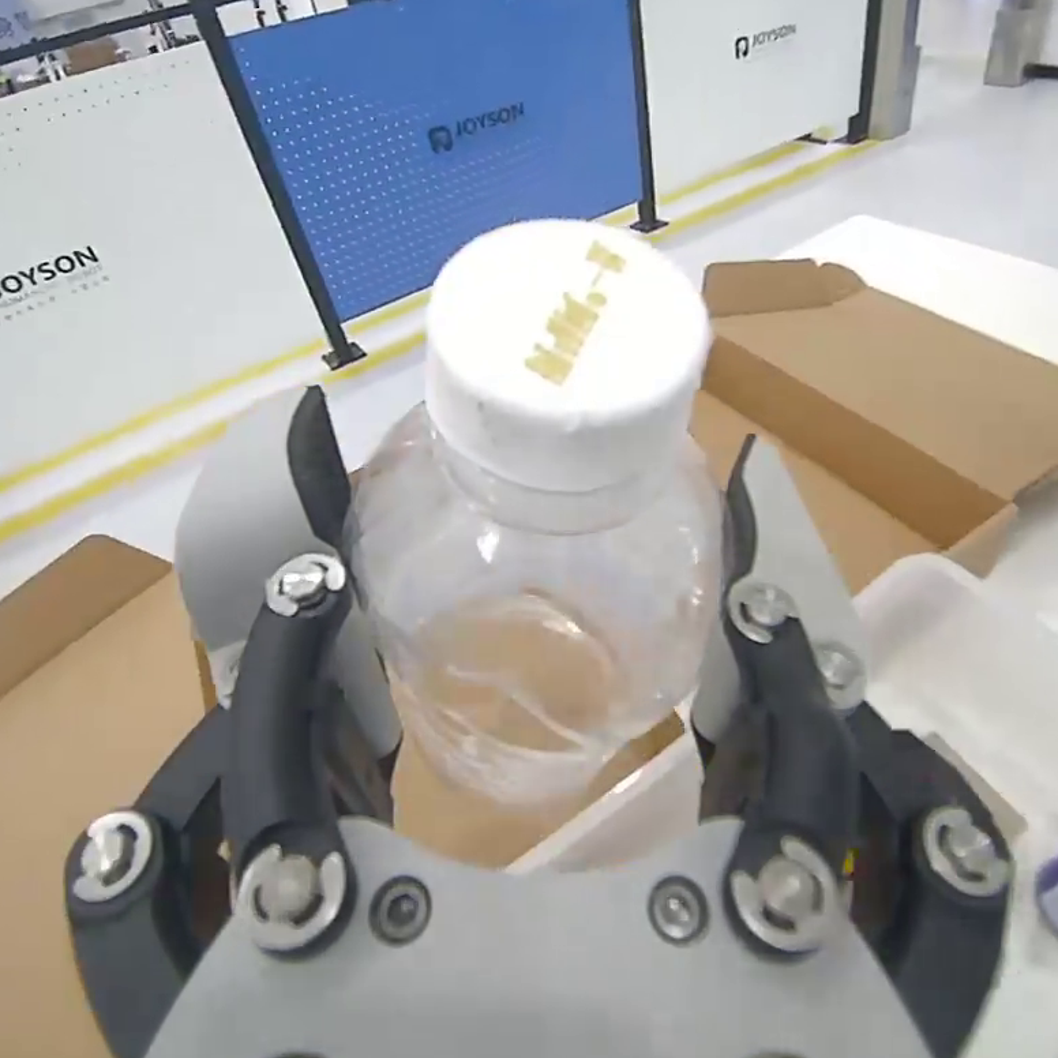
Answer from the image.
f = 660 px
### Does the white cap @ (569,341) measure wider than 2 cm?
[A] No [B] Yes
B

### In the image, should the bottle @ (537,517) move up or down to reach the white cap @ (569,341)?
[A] up [B] down
A

